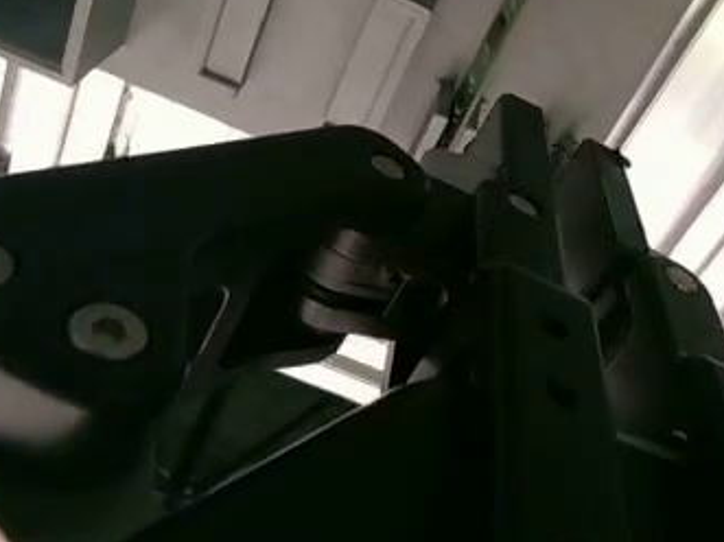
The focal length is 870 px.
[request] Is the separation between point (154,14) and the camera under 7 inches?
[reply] nope
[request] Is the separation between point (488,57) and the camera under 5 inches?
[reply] nope
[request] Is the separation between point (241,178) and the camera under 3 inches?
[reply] nope
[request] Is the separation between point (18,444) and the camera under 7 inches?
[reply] yep
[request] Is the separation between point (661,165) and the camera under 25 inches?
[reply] yep
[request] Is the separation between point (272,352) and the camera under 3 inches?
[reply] nope
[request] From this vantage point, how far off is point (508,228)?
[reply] ~4.4 inches
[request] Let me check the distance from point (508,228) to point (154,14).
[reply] ~8.4 inches
